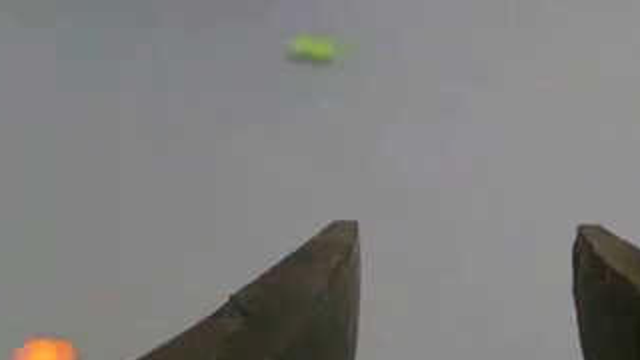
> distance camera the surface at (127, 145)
about 27.8 centimetres
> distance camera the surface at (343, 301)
about 8.8 centimetres
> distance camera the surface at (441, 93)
about 29.8 centimetres
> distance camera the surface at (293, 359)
about 6.6 centimetres
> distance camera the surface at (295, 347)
about 6.7 centimetres
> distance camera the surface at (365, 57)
about 30.7 centimetres
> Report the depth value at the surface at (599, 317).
about 9.1 centimetres
